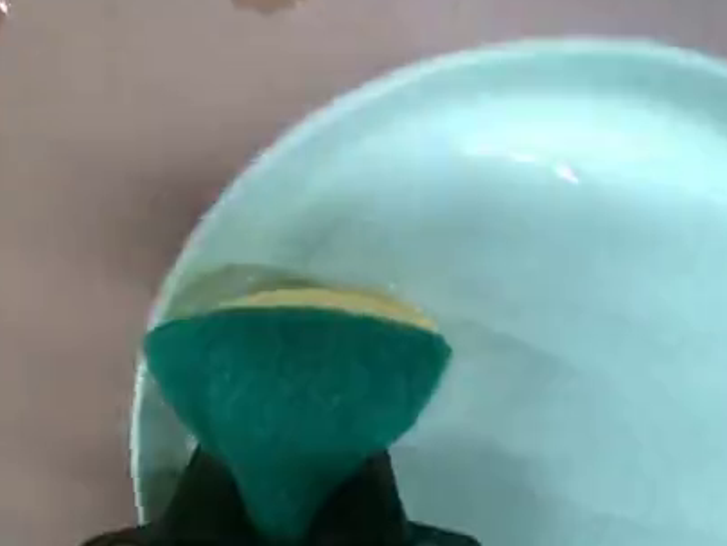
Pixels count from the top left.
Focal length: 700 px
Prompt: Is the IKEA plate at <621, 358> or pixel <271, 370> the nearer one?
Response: pixel <271, 370>

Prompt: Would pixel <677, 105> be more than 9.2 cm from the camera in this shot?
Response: Yes

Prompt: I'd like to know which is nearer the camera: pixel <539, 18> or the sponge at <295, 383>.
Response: sponge at <295, 383>

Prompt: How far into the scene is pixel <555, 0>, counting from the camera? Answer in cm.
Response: 14.7

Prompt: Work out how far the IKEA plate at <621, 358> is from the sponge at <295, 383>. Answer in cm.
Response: 7.8

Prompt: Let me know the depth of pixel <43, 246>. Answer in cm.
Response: 17.1

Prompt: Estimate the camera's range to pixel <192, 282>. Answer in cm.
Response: 15.1

